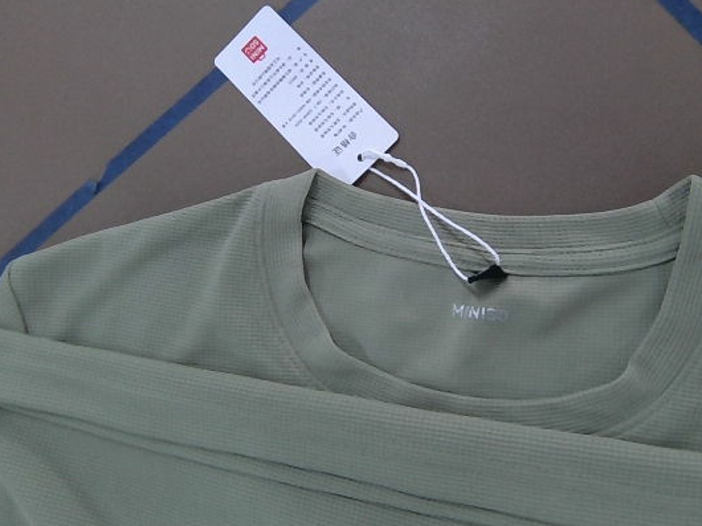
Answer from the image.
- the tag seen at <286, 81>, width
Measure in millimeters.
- The tag seen at <286, 81> measures 39 millimeters across.
